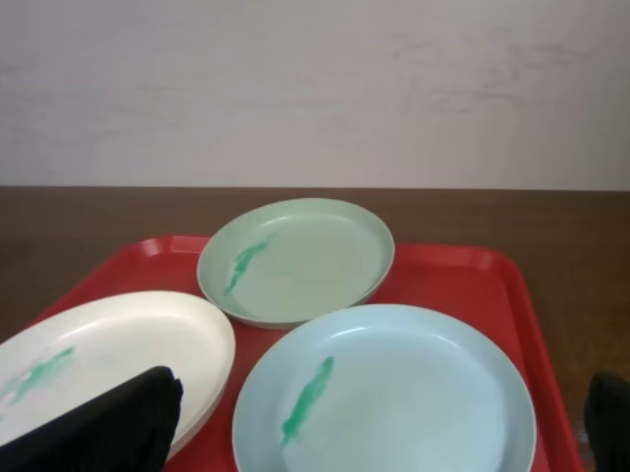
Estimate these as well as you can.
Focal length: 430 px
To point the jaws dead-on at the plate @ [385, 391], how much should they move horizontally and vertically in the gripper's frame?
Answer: 0.1 inches right and 6.0 inches down
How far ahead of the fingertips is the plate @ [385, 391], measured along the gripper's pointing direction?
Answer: 6.0 inches
